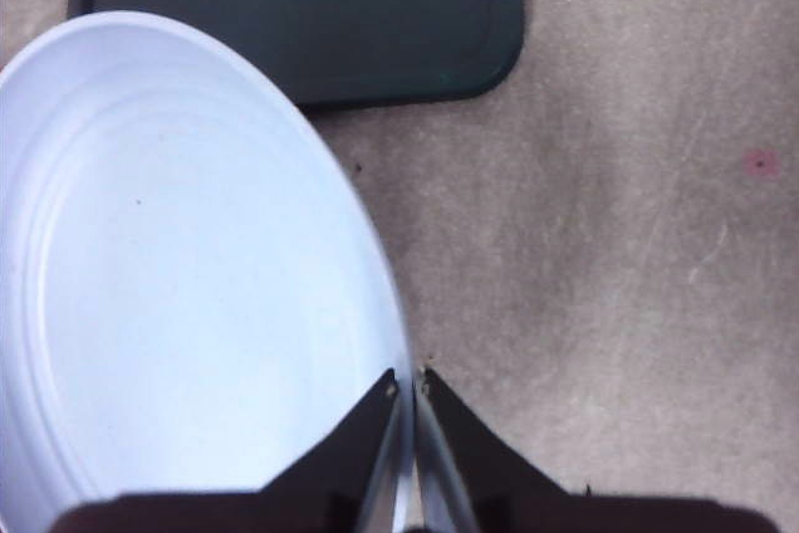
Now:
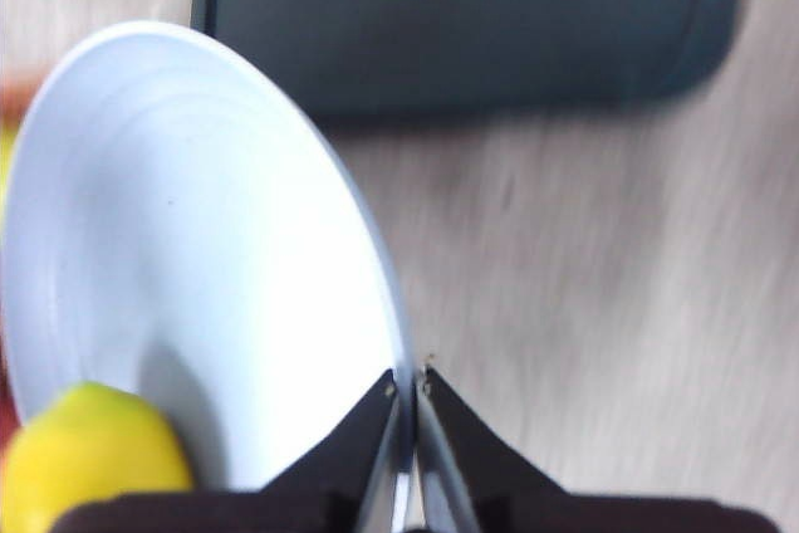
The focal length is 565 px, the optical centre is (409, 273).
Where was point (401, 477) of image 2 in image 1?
moved
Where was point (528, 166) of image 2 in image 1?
[377, 142]
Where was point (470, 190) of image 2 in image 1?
hidden
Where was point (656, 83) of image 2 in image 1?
[474, 67]
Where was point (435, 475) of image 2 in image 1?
on the gripper
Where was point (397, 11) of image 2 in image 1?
[263, 9]
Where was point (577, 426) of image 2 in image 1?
hidden
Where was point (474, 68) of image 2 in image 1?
[329, 57]
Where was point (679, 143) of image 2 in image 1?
[495, 118]
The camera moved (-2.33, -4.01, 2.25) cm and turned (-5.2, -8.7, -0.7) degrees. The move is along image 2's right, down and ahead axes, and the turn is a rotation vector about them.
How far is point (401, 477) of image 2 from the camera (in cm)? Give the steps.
Match in image 1: it moved, so can't triangulate
Depth by eye ≈ 11.8 cm
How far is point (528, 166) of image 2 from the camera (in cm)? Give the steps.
Match in image 1: (377, 142)
Lens distortion: small
Without the rotation = (377, 142) rotated by (5.2, 8.7, 0.7) degrees = (465, 86)
Shift in y = 86 - 166 = -80 px
Pixels from centre = 86 - 273 = -187 px
Depth = (focal length × move down - pixels from centre × move ahead) / shift = (565 × (-4.01) - (-187) × 2.25) / (-80) = (-2265.65 - (-420.75)) / (-80) = -1844.9 / (-80) = 23.1 cm
